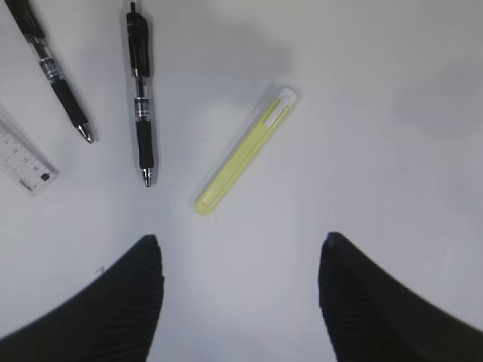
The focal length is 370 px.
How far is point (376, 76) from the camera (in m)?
0.32
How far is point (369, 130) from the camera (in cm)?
32.0
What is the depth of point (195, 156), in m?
0.31
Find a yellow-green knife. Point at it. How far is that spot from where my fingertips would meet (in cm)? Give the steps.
Where the fingertips would meet: pixel (239, 244), depth ≈ 12.1 cm
Yellow-green knife: pixel (246, 150), depth ≈ 30.8 cm
Forward = object depth - fingertip depth = 30.8 - 12.1 = 18.7 cm
Right of the fingertips ≈ 0.4 cm
Down from the fingertips ≈ -3.9 cm
Straight-line distance = √(forward² + right² + down²) = √(18.7² + 0.4² + (-3.9)²) = 19.1 cm
